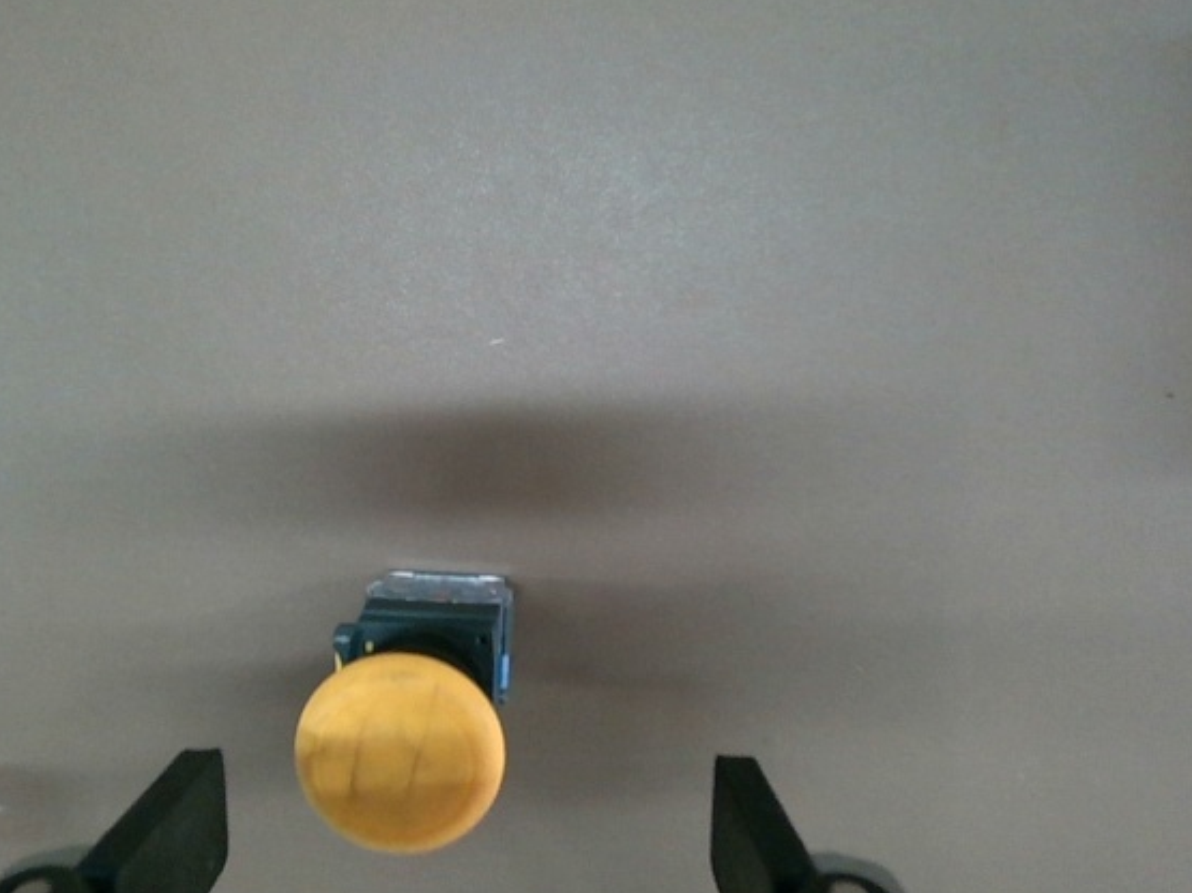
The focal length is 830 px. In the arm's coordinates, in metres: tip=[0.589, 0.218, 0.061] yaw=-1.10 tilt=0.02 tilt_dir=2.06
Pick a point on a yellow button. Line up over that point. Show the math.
Yellow button: at (400, 745)
Spot straight below the gripper: (476, 777)
Gap right in the picture ~ -0.013 m
Gap up in the picture ~ 0.012 m
Picture right, in the arm's axes = (cos(yaw), sin(yaw)) = (cos(-1.10), sin(-1.10)) = (0.454, -0.891)
Picture up, in the arm's axes = (-sin(yaw), cos(yaw)) = (0.891, 0.454)
Move = gap right * picture right + gap up * picture up = -0.013 * (0.454, -0.891) + 0.012 * (0.891, 0.454) = (0.005, 0.017) m
New position = tip + move = (0.589, 0.218) + (0.005, 0.017) = (0.594, 0.235) m
Length of the move = sqrt(0.005**2 + 0.017**2) = 0.018 m
Already lined up (within 0.02 m)? 0.018 < 0.02, so yes
